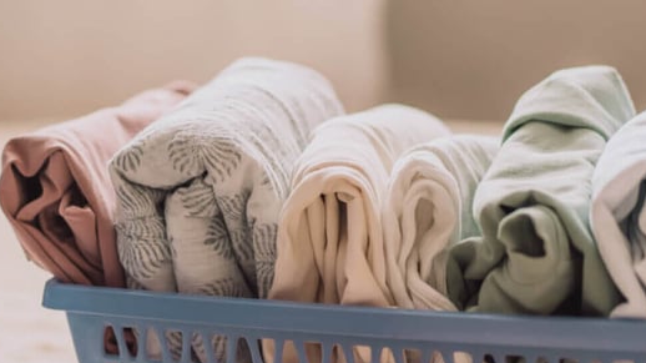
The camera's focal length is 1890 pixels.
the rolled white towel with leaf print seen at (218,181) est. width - 7 centimetres
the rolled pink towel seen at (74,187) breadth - 6 centimetres
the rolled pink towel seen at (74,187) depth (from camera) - 85 centimetres
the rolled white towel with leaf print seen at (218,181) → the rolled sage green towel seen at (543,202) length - 13 centimetres
